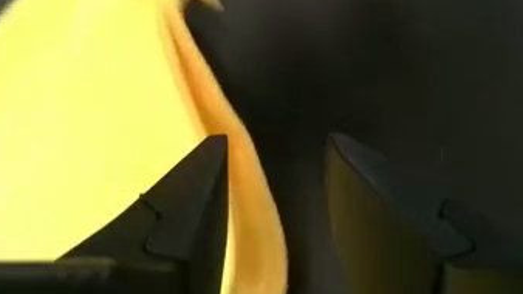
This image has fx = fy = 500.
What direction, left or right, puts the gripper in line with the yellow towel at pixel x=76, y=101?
Left.

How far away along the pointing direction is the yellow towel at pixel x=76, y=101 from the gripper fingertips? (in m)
0.110 m.

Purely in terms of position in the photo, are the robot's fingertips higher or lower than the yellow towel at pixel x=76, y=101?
Lower.

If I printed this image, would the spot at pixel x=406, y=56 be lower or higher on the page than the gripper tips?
Higher.

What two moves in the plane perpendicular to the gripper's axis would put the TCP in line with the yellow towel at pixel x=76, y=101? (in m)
Left by 0.081 m, down by 0.033 m.

